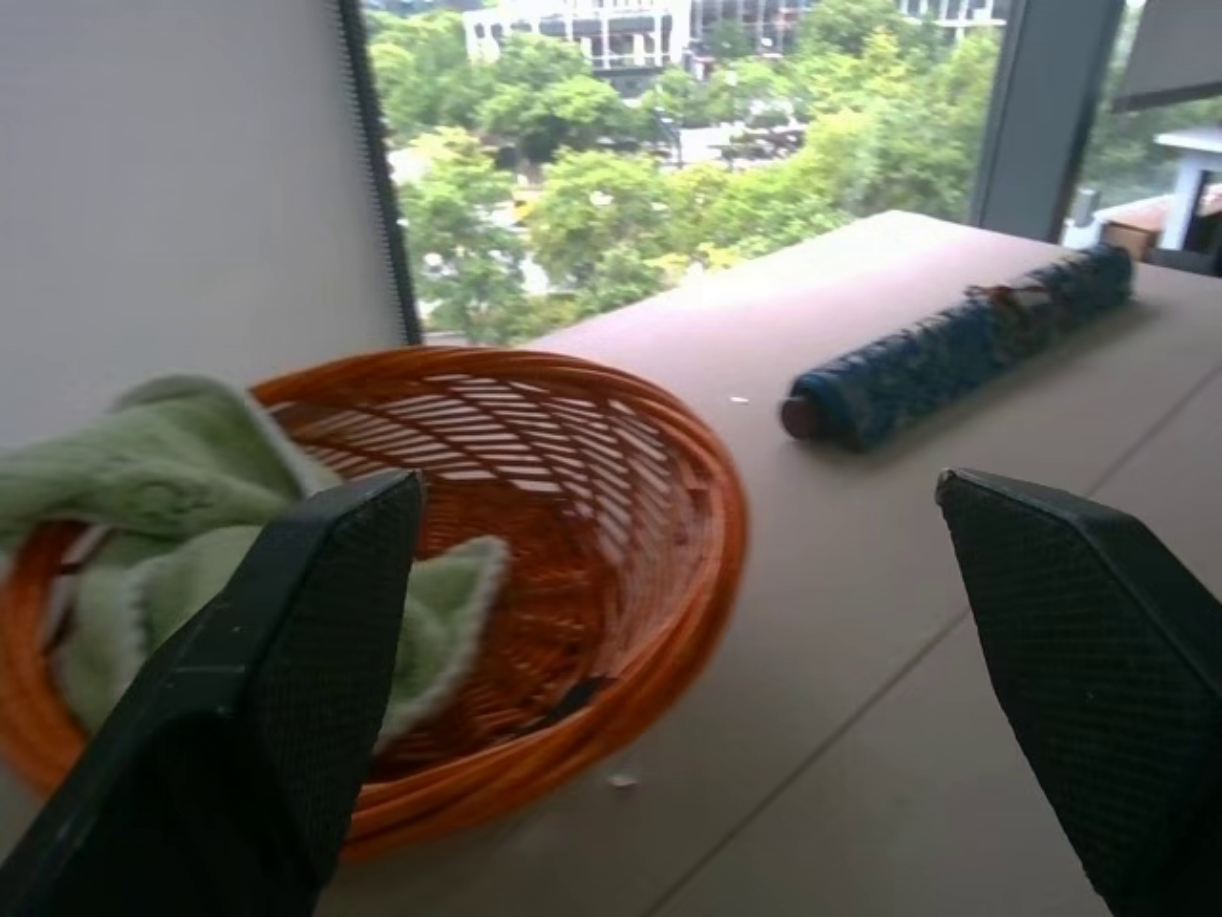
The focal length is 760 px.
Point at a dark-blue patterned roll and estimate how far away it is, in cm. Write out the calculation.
Location: (955, 344)
Edges: (942, 310), (981, 387)
Apparent size = √((981 - 942)² + (387 - 310)²) = 86 px
Physical size ≈ 6.1 cm
Depth = focal length · physical size / apparent size = 760 · 6.1 / 86 = 53.9 cm
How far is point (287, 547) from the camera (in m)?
0.072
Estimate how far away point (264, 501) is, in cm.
29.1
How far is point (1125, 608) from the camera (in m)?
0.067
